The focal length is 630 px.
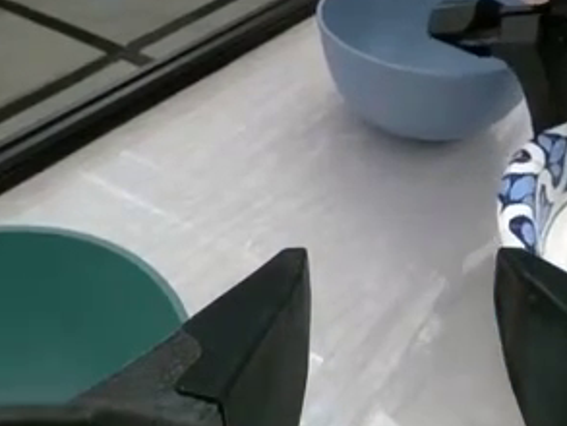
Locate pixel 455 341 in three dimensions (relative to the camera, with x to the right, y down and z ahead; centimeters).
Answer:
(8.1, 6.0, 29.2)

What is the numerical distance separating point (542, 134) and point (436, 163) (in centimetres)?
12.1

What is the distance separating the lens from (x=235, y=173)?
0.391 metres

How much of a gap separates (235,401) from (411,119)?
331mm

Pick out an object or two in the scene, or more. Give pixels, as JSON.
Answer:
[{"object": "blue bowl", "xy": [418, 60]}]

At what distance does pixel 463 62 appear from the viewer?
1.466 ft

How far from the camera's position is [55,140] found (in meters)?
0.401

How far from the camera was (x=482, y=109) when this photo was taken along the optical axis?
36.8cm

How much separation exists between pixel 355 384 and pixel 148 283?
106 mm

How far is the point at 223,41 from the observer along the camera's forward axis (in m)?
0.493

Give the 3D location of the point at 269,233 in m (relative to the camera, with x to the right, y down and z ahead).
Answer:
(-0.007, 0.011, 0.350)

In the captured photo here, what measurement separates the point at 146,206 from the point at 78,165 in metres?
0.061

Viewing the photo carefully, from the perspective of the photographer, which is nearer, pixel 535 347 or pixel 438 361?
pixel 535 347

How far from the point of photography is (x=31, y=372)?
0.875 ft

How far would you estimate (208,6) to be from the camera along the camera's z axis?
2.378 metres

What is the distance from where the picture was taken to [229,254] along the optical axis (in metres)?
0.339

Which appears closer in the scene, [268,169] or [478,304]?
[478,304]

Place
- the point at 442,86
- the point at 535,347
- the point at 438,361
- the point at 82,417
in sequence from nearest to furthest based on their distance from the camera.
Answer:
the point at 82,417 < the point at 535,347 < the point at 438,361 < the point at 442,86
